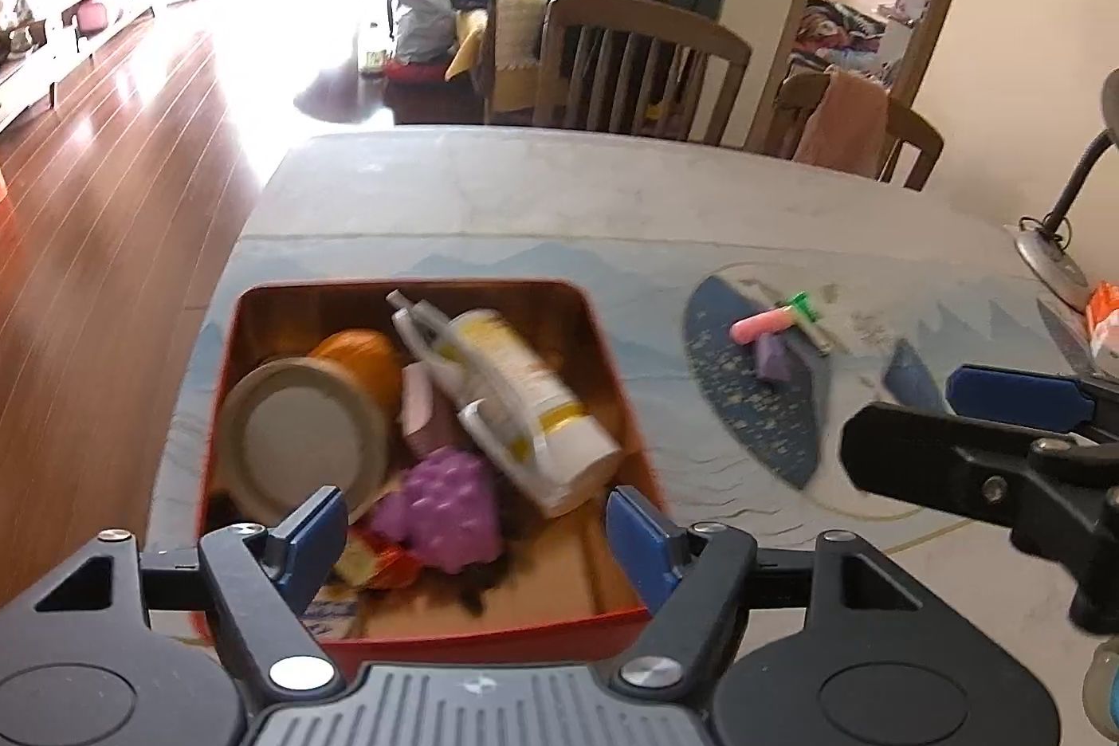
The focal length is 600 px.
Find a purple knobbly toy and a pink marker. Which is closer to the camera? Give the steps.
Purple knobbly toy: pixel (442, 512), depth ~ 22.6 cm
Pink marker: pixel (770, 322), depth ~ 38.6 cm
Compare the depths: 22.6 < 38.6
Closer: purple knobbly toy
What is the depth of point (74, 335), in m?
1.280
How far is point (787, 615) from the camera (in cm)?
25.4
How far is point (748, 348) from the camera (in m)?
0.387
